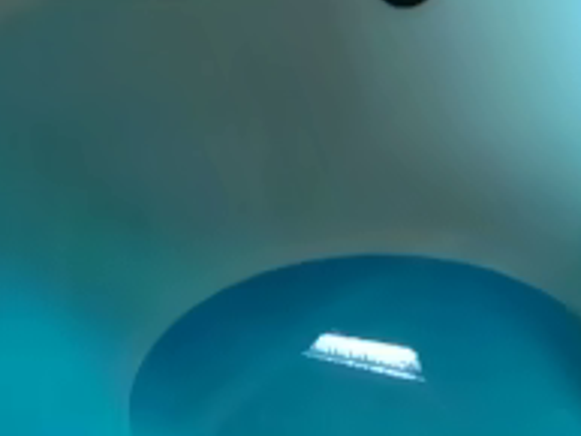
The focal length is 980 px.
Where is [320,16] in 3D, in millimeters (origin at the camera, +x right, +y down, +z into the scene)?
(2, -12, 57)

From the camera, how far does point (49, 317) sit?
2.85 inches

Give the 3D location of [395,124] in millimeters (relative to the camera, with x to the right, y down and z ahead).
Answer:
(7, -6, 61)

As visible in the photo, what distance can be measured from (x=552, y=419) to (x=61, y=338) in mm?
38

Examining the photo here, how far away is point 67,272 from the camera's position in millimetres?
70

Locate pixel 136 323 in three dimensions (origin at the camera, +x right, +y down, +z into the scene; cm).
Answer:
(-1.1, 0.8, 7.2)

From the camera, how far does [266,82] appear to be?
0.196 ft

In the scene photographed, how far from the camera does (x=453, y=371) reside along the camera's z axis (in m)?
0.073

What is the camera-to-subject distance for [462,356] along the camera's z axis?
7.2 cm

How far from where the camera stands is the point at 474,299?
0.069m

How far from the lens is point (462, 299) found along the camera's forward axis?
0.226ft

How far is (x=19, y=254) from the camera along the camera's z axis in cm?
6.9

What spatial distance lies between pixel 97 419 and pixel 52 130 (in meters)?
0.026

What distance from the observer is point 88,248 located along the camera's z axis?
0.224 ft

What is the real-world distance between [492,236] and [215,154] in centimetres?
1.9
